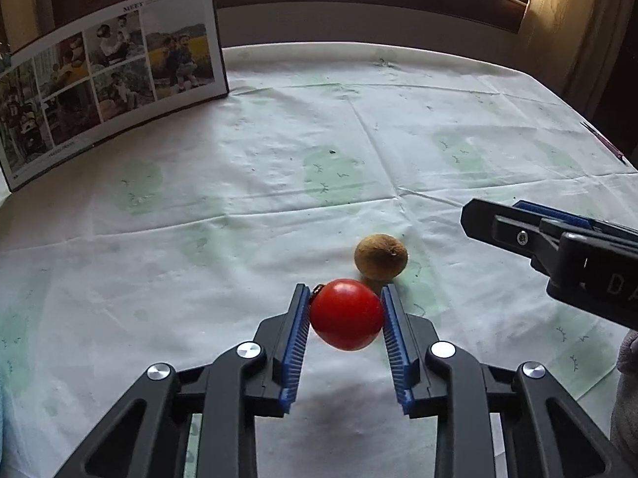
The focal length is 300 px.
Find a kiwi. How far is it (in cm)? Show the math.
Location: (380, 256)
Endpoints: (362, 239), (397, 274)
Apparent size = √((397 − 362)² + (274 − 239)²) = 49 px
True size ≈ 2.6 cm
Distance = focal length × true size / apparent size = 300 × 2.6 / 49 = 15.9 cm
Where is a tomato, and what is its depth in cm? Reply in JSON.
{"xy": [347, 314], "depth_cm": 10.5}
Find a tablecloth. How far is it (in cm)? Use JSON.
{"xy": [273, 172], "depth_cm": 21.7}
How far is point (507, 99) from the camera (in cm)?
37.7
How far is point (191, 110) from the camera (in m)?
0.28
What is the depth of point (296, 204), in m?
0.20
